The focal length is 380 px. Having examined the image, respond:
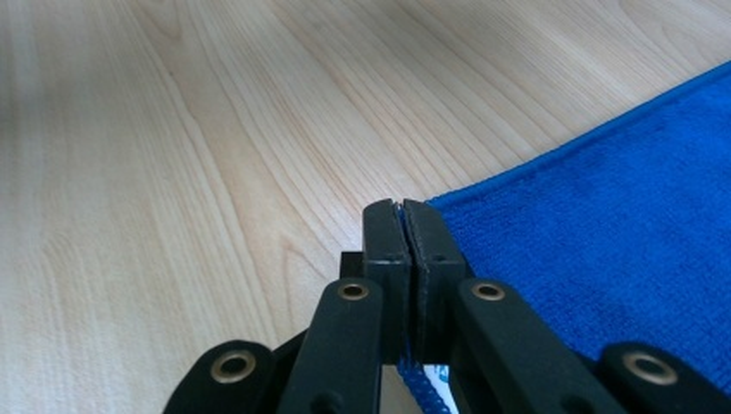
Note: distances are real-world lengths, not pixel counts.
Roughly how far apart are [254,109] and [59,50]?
119mm

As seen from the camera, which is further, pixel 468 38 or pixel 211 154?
pixel 468 38

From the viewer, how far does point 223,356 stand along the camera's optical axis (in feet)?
0.188

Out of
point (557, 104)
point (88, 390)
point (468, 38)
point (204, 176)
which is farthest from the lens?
point (468, 38)

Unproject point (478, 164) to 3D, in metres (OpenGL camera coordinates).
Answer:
(0.048, 0.018, -0.157)

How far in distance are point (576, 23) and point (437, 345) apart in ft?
0.697

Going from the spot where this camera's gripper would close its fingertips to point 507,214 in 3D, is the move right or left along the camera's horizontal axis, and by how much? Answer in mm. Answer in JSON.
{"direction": "right", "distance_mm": 43}

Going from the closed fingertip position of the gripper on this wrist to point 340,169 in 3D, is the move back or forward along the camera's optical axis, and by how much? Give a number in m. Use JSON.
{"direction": "forward", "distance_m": 0.044}

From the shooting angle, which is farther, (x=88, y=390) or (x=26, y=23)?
(x=26, y=23)

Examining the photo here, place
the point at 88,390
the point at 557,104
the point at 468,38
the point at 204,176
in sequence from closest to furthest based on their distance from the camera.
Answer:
the point at 88,390
the point at 204,176
the point at 557,104
the point at 468,38

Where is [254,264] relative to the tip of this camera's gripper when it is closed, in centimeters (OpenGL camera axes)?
(-4.8, -1.4, -2.2)

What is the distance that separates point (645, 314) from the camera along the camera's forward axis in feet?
0.345

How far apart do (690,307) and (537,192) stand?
6.0cm

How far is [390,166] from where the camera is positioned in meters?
0.157

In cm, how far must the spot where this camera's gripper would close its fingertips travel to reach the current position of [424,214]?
1.8

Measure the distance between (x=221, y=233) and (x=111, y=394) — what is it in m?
0.059

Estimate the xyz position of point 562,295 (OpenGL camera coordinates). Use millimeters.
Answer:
(59, -27, -111)

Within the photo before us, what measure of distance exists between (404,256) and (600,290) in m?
0.072

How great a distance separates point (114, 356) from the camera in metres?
0.118

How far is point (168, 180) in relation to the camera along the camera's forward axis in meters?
0.154

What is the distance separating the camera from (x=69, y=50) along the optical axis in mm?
197

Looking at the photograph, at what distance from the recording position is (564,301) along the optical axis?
11.0 cm

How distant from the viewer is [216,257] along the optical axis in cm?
13.6

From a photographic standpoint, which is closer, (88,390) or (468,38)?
(88,390)

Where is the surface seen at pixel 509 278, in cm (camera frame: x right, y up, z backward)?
(4.5, -2.2, -11.6)

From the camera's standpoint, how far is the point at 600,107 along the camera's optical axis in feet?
0.572

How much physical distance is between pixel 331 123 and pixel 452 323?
118 mm
